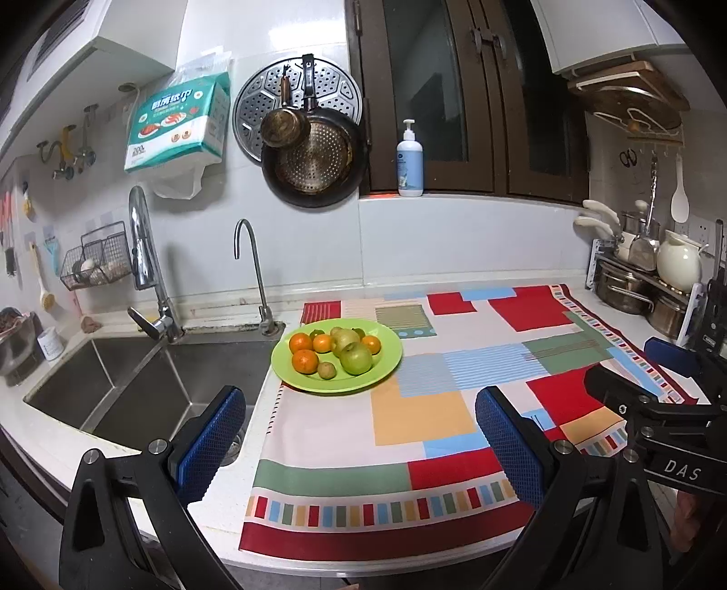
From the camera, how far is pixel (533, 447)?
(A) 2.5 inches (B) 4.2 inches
A
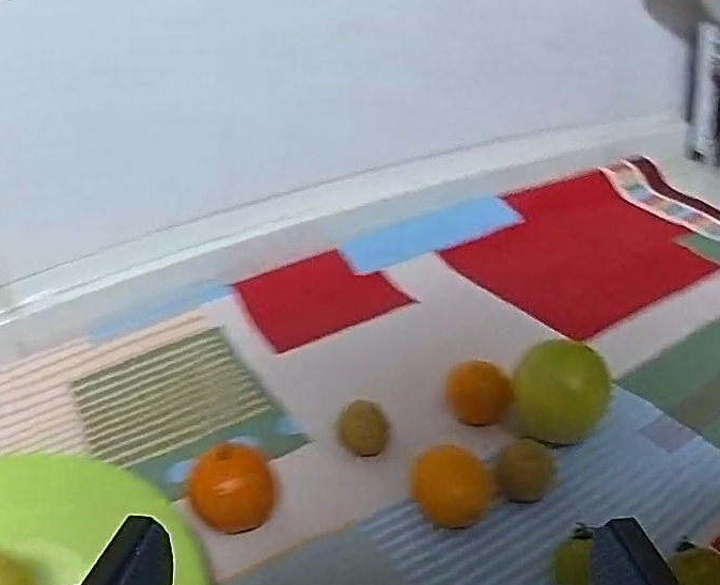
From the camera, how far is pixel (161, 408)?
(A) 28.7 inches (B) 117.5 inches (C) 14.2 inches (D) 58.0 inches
C
